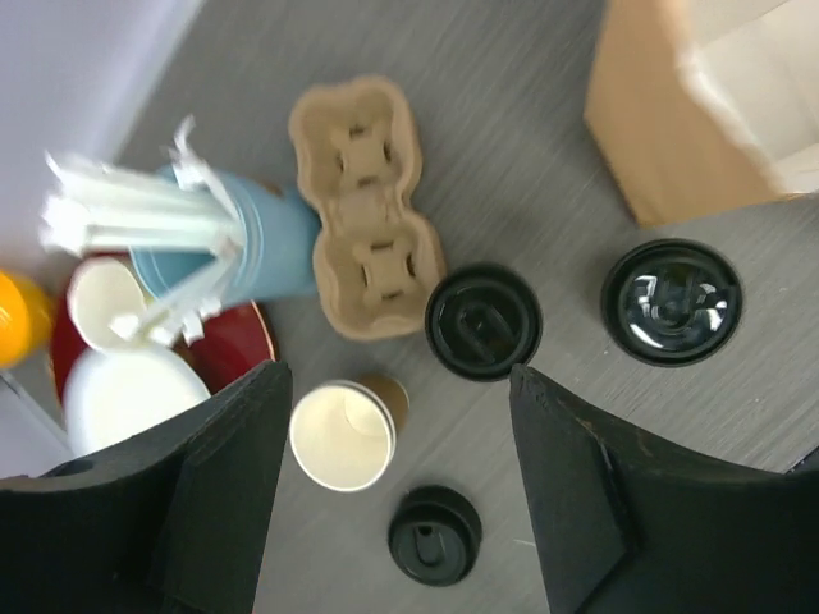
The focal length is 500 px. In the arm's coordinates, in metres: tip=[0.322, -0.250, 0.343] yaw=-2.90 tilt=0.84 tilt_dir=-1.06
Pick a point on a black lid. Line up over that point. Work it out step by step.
Black lid: pixel (484, 325)
Going straight down, the gripper lands at: (490, 312)
Offset right in the picture ~ -0.004 m
Offset up in the picture ~ -0.009 m
Picture right, in the arm's axes = (cos(yaw), sin(yaw)) = (cos(-2.90), sin(-2.90)) = (-0.971, -0.239)
Picture up, in the arm's axes = (-sin(yaw), cos(yaw)) = (0.239, -0.971)
Move = offset right * picture right + offset up * picture up = -0.004 * (-0.971, -0.239) + (-0.009) * (0.239, -0.971) = (0.002, 0.010) m
Target = tip + move = (0.322, -0.250) + (0.002, 0.010) = (0.324, -0.240) m
Distance to move = sqrt(0.002**2 + 0.010**2) = 0.010 m
Lined up before moving (within 0.02 m)? 0.010 < 0.02, so yes
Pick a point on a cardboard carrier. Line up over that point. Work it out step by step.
Cardboard carrier: pixel (704, 99)
Going straight down, the gripper lands at: (490, 312)
Offset right in the picture ~ 0.094 m
Offset up in the picture ~ 0.090 m
Picture right, in the arm's axes = (cos(yaw), sin(yaw)) = (cos(-2.90), sin(-2.90)) = (-0.971, -0.239)
Picture up, in the arm's axes = (-sin(yaw), cos(yaw)) = (0.239, -0.971)
Move = offset right * picture right + offset up * picture up = 0.094 * (-0.971, -0.239) + 0.090 * (0.239, -0.971) = (-0.070, -0.110) m
Target = tip + move = (0.322, -0.250) + (-0.070, -0.110) = (0.252, -0.360) m
Distance to move = sqrt((-0.070)**2 + (-0.110)**2) = 0.130 m
Lined up before moving (within 0.02 m)? 0.130 >= 0.02, so no
